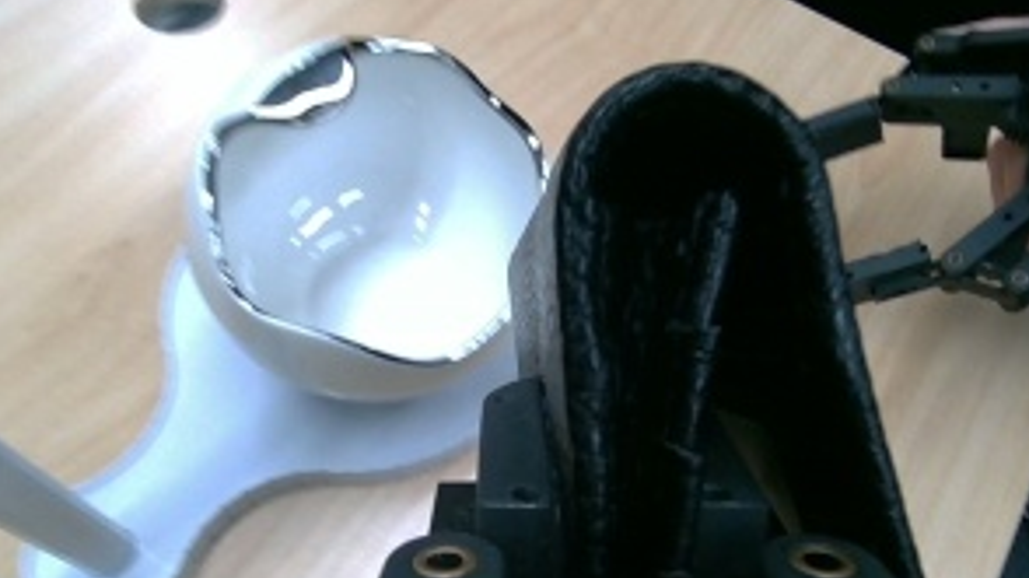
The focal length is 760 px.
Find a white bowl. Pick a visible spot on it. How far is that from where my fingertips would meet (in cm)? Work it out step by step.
Where the fingertips would meet: pixel (576, 450), depth ≈ 11.4 cm
White bowl: pixel (369, 180), depth ≈ 33.2 cm
Ahead = object depth − fingertip depth = 33.2 − 11.4 = 21.8 cm
Right of the fingertips ≈ -7.2 cm
Down from the fingertips ≈ -10.3 cm
Straight-line distance = √(ahead² + right² + down²) = √(21.8² + (-7.2)² + (-10.3)²) = 25.2 cm
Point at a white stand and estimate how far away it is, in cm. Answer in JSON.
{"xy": [246, 436], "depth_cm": 30.8}
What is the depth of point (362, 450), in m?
0.309
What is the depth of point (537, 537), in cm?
7.9
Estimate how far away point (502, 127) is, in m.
0.296
